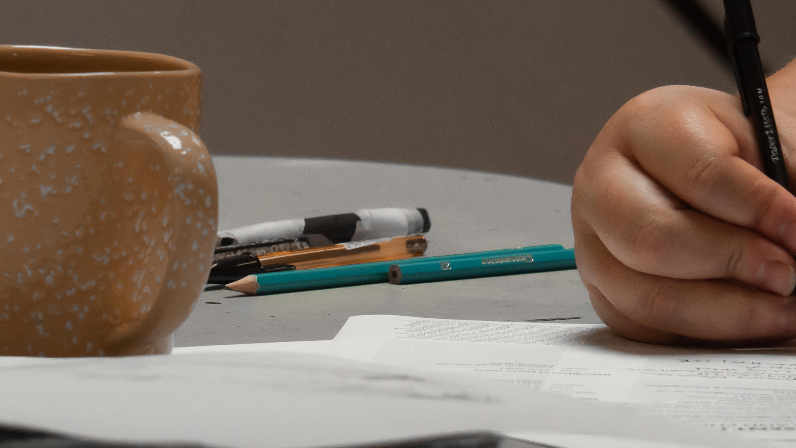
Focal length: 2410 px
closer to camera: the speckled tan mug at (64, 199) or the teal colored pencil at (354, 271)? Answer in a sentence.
Comparing how far the speckled tan mug at (64, 199) and the teal colored pencil at (354, 271) are from the camera, the nearer is the speckled tan mug.
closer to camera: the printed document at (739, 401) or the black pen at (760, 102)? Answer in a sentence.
Comparing how far the printed document at (739, 401) and the black pen at (760, 102) are from the camera, the nearer is the printed document.
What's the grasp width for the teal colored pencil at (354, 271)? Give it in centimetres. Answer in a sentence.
The teal colored pencil at (354, 271) is roughly 0.7 centimetres across.
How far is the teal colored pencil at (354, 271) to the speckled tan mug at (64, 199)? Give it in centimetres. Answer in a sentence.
Going straight from the teal colored pencil at (354, 271) to the speckled tan mug at (64, 199) covers 23.0 centimetres.
